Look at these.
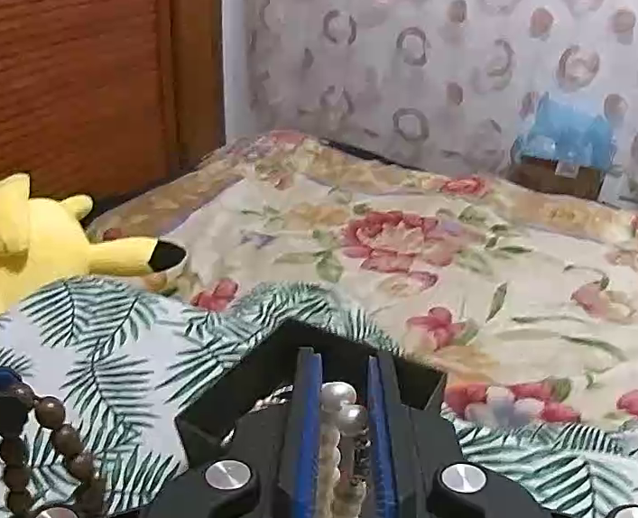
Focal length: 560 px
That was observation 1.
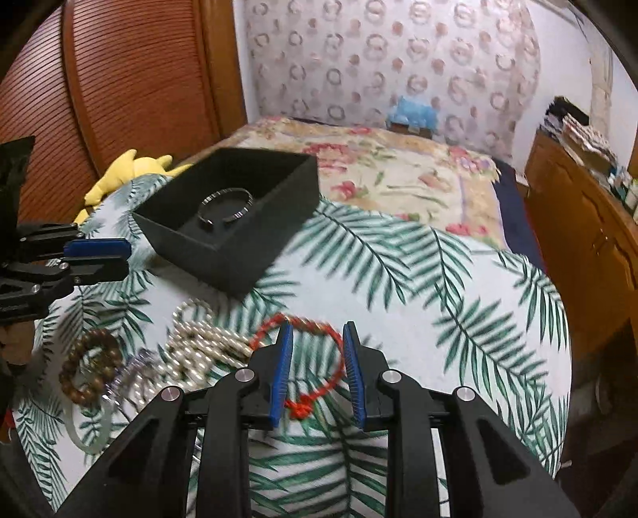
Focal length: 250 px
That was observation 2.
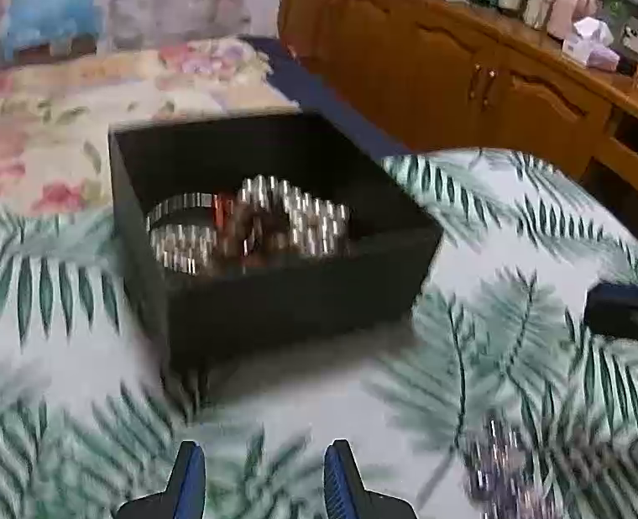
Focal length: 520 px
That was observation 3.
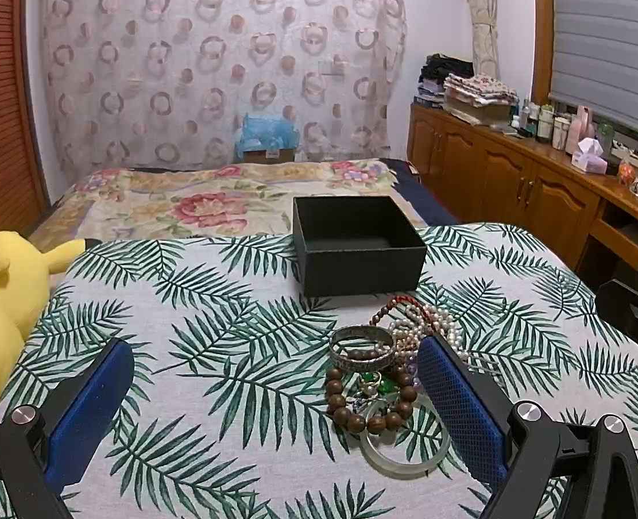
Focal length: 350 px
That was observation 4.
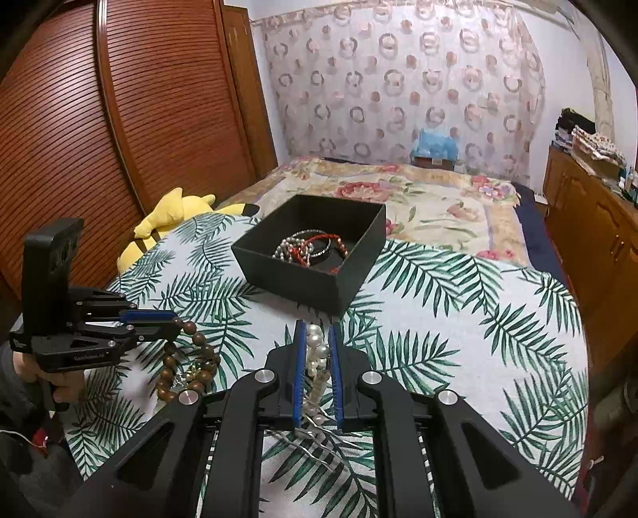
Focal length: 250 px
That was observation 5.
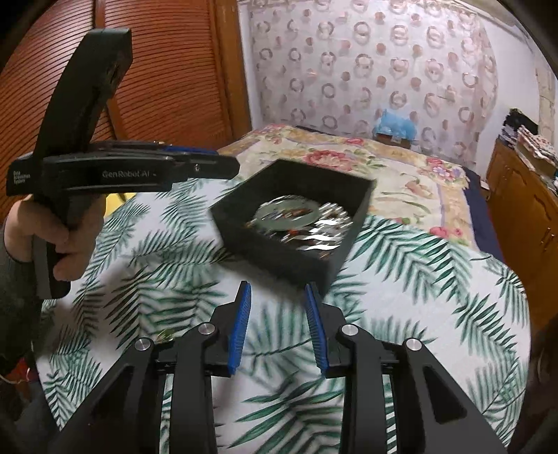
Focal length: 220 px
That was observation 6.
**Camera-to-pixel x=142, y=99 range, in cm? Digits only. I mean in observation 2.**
64.7

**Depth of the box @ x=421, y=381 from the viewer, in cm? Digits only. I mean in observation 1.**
36.6

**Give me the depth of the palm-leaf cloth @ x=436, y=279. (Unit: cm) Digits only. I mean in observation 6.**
17.8

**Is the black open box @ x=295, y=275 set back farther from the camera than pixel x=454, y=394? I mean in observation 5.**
yep

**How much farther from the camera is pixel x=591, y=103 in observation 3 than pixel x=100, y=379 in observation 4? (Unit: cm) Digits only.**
104.4

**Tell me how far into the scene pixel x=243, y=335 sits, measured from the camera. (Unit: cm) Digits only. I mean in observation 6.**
9.2

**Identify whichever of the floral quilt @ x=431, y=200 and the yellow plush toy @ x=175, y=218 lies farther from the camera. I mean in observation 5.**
floral quilt

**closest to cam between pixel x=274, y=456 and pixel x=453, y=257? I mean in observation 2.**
pixel x=274, y=456

